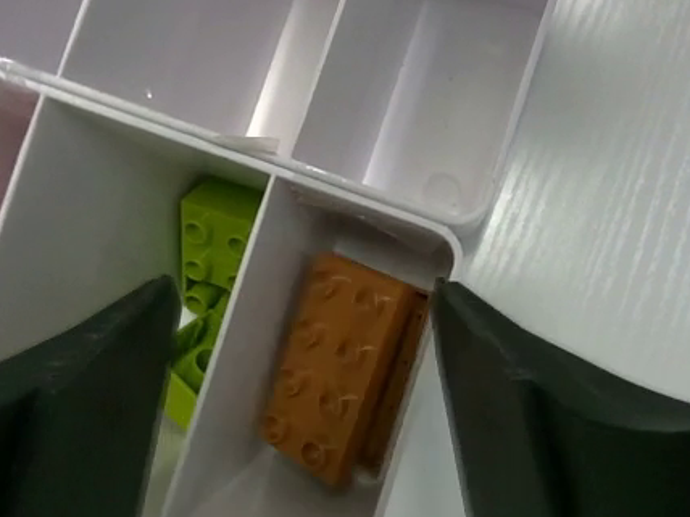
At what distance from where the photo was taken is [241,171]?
17.0 centimetres

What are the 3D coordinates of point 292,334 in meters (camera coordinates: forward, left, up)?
(0.195, 0.016, -0.023)

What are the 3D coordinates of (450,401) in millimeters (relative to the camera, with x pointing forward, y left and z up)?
(137, -22, -30)

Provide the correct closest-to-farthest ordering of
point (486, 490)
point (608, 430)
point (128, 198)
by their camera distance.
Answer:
point (608, 430) → point (486, 490) → point (128, 198)

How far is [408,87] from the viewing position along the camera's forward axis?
0.234m

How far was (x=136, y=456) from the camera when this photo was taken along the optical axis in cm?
12.3

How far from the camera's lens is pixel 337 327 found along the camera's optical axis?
7.48 inches

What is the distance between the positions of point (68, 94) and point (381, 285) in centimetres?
9.7

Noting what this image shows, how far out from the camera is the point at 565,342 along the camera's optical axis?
0.725ft

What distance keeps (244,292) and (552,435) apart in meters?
0.092

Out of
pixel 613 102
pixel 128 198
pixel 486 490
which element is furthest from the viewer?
pixel 613 102

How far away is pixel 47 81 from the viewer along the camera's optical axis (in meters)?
0.136

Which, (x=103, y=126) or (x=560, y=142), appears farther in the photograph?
(x=560, y=142)

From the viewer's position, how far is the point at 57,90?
0.452 ft

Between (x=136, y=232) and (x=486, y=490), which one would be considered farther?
(x=136, y=232)

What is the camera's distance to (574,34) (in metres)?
0.226

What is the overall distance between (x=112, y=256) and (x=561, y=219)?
151 mm

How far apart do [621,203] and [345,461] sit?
0.419ft

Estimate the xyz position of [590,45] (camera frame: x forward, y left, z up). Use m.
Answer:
(0.224, -0.089, 0.077)

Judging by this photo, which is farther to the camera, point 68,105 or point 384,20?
point 384,20

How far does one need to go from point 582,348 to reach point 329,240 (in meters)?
0.095

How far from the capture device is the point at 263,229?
15.2 centimetres

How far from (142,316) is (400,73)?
14.9cm
